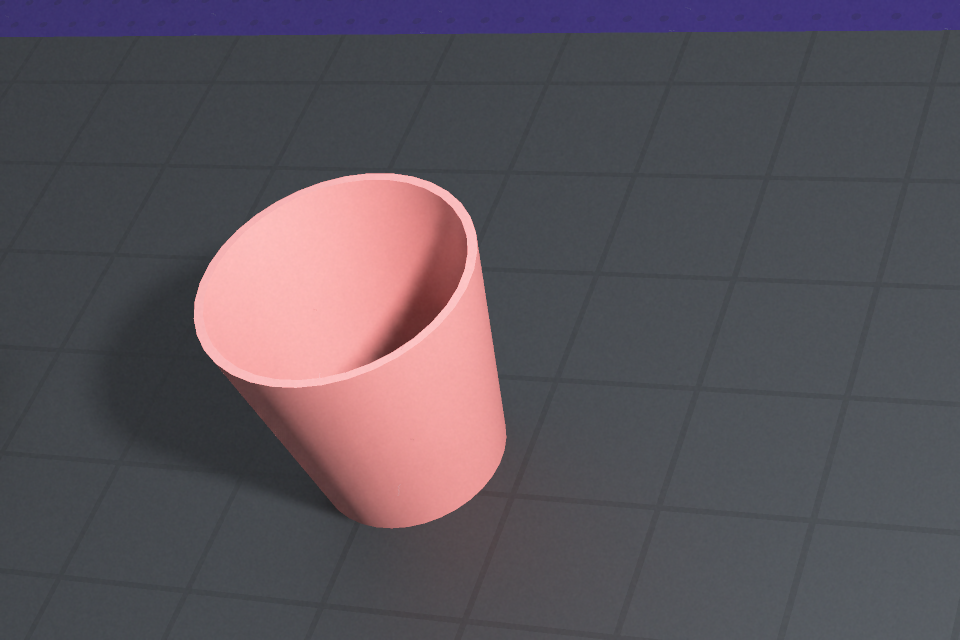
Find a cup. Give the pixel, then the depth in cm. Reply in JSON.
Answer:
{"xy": [349, 311], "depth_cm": 73.3}

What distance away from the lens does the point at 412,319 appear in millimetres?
735

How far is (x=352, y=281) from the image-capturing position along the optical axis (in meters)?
0.728

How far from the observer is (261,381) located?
654 millimetres

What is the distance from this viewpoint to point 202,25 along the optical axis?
216.0cm

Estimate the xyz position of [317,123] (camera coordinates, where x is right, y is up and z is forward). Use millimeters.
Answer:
(-63, 76, 870)

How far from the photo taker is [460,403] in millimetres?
680

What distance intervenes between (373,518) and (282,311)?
0.238ft

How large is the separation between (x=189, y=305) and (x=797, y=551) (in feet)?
0.859

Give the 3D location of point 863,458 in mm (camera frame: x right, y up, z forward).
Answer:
(116, -42, 681)

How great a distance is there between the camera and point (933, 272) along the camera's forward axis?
0.726 m

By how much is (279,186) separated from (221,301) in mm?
160

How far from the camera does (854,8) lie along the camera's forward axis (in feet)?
6.269

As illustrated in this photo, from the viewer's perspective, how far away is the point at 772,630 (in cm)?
64.6

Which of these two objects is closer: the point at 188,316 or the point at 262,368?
the point at 262,368

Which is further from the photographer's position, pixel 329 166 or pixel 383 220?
pixel 329 166

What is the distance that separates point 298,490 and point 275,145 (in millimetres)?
181
